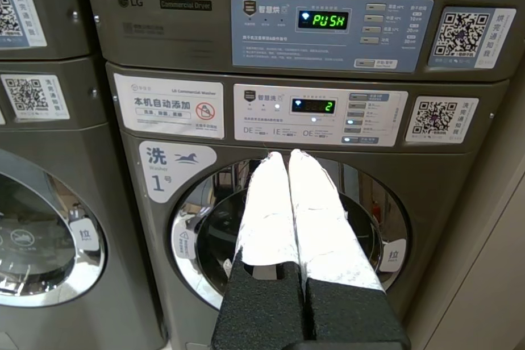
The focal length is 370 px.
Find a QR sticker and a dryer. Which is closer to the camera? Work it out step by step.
QR sticker: pixel (34, 91), depth ≈ 65.7 cm
Dryer: pixel (19, 255), depth ≈ 92.9 cm
Depths: 65.7 < 92.9
Answer: QR sticker
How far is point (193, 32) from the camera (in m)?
0.55
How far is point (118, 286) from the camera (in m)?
1.00
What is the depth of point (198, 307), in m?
0.99
